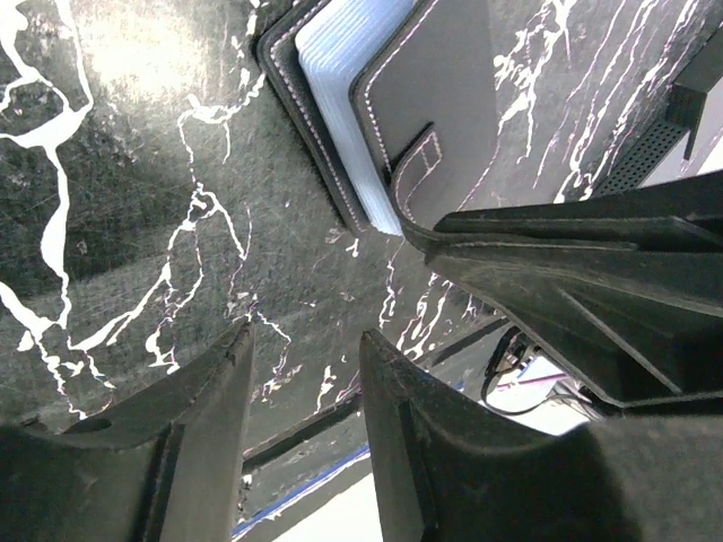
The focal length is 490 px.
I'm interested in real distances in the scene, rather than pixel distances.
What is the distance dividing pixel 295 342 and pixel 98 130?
0.486 feet

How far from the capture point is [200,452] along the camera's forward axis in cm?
7.7

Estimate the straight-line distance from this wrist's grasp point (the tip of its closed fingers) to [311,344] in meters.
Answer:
0.11

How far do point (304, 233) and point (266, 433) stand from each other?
140 millimetres

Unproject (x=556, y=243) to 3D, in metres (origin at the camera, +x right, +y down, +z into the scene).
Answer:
(0.056, -0.008, 0.148)

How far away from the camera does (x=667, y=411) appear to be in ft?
0.50

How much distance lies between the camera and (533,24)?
0.23 m

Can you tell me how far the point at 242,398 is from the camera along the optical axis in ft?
0.40

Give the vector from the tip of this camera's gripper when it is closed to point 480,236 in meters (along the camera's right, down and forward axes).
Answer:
(0.054, -0.030, 0.006)

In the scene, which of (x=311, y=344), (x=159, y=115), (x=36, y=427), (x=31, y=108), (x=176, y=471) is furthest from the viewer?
(x=311, y=344)

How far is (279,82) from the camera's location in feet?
0.50

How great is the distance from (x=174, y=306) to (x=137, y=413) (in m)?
0.11

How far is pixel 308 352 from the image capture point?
0.859 ft

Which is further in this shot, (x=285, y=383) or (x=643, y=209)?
(x=285, y=383)

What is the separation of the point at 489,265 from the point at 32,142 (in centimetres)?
12.7

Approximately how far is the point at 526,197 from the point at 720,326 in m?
0.21

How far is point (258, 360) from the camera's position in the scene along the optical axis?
0.767 ft

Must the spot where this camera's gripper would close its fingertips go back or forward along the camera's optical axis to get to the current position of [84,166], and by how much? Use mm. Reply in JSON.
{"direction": "back", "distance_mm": 23}

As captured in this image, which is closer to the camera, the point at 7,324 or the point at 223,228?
the point at 7,324

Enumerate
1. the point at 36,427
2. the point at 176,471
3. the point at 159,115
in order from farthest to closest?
the point at 36,427 → the point at 159,115 → the point at 176,471

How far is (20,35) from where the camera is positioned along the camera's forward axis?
3.93 inches

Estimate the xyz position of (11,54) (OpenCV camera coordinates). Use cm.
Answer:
(-7.8, -4.8, 10.1)

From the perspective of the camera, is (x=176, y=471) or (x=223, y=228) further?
(x=223, y=228)

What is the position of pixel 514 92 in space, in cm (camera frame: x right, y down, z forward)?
(7.6, -8.9, 25.2)

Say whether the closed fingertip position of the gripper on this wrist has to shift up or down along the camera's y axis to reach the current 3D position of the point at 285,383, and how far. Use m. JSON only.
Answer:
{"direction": "down", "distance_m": 0.042}

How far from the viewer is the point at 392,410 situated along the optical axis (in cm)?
8.9

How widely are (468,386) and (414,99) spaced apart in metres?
0.40
